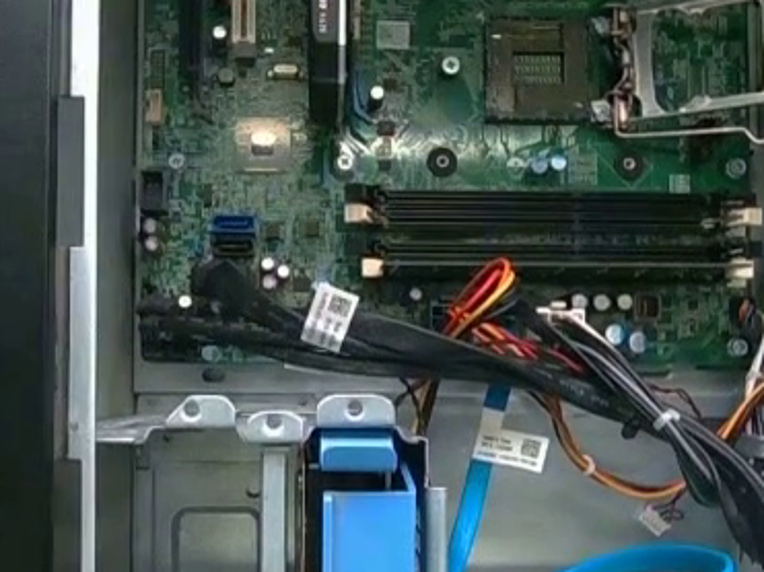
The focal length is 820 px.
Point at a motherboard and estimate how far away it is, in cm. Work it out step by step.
Position in the image: (384, 66)
Opposite edges: (143, 117), (721, 117)
Size in the image = 721 - 143 = 578 px
Real size ~ 22.6 cm
Distance = focal length * real size / size in the image = 820 * 22.6 / 578 = 32.1 cm
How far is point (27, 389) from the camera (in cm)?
16.5
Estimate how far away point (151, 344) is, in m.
0.316
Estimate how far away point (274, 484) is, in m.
0.185
